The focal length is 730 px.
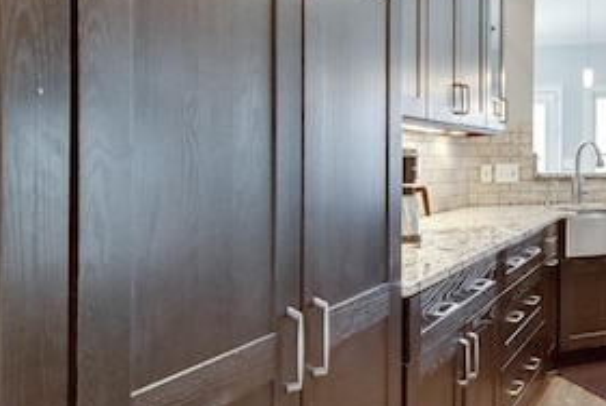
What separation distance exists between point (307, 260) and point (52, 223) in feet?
1.82

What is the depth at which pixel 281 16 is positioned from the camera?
1229 mm

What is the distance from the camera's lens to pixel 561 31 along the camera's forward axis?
782cm

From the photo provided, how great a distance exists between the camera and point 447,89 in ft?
10.5

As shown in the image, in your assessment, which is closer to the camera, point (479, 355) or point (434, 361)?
point (434, 361)

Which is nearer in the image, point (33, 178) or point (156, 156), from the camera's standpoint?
point (33, 178)

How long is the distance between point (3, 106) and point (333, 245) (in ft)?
2.39

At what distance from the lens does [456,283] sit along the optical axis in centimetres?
213

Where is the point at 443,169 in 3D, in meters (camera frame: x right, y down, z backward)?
(0.81, -0.19, -4.15)

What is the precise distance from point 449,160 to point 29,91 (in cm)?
365

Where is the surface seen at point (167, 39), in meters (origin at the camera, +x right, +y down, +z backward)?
(-0.16, -0.21, -0.98)

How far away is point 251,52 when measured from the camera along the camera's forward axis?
3.79ft

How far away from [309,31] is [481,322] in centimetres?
146

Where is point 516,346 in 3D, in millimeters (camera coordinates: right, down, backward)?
(908, 612, -2994)

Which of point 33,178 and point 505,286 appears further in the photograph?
point 505,286

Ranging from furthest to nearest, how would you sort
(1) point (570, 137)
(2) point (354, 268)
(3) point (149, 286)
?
(1) point (570, 137) > (2) point (354, 268) > (3) point (149, 286)

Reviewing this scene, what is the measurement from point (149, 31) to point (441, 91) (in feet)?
7.57

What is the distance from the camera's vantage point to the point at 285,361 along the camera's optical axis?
123 cm

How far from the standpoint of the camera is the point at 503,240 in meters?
2.69

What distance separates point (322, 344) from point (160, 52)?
594 millimetres

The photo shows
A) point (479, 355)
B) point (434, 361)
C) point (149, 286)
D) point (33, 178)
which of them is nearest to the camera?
point (33, 178)

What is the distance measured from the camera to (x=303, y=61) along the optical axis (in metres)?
1.29

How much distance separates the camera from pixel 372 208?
5.11 ft
